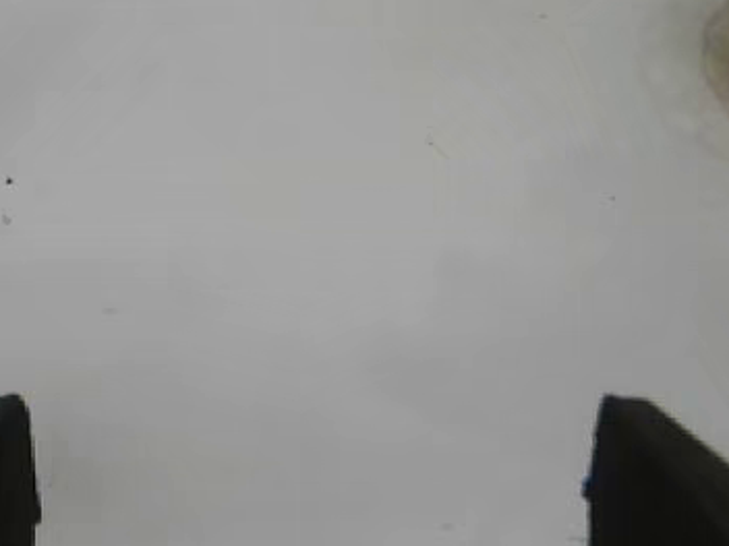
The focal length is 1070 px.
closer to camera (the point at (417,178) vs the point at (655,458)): point at (655,458)
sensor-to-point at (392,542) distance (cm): 37.2
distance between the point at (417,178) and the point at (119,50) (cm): 15.4
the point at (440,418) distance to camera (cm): 39.8
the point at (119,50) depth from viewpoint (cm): 49.0
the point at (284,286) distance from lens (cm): 42.5
